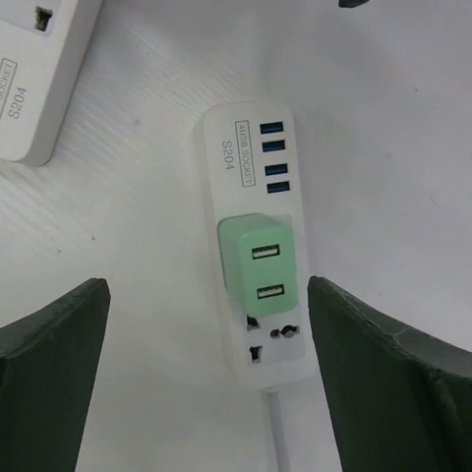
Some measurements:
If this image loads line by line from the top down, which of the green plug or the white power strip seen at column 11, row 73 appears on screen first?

the white power strip

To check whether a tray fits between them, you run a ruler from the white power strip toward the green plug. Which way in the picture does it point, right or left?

right

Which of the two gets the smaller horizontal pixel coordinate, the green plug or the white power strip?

the white power strip

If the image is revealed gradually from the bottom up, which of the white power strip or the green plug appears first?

the green plug

